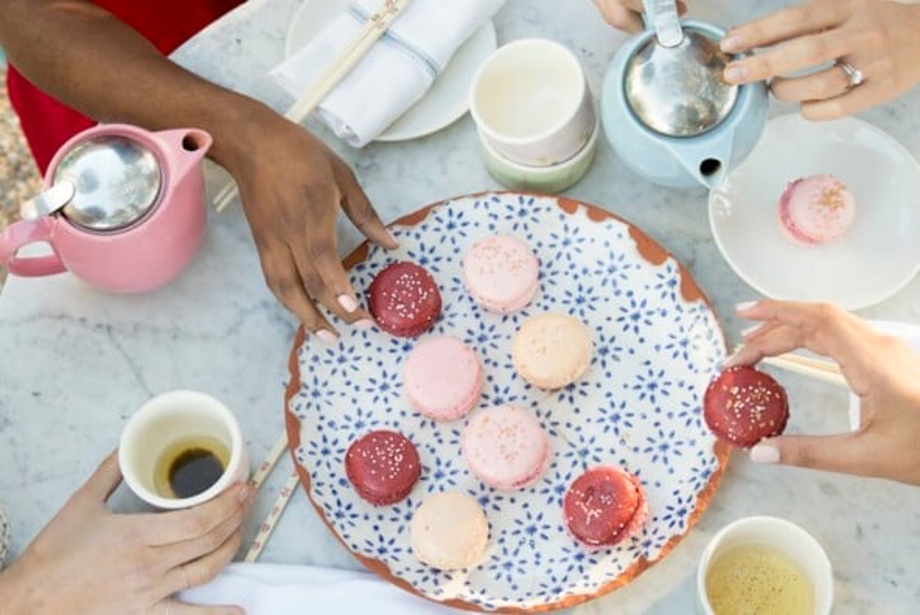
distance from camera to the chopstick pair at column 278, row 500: 111.4 cm
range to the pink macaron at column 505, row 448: 108.0 cm
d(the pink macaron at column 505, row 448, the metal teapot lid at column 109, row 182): 27.4 cm
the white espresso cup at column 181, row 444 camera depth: 110.3 cm
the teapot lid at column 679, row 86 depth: 102.9 cm
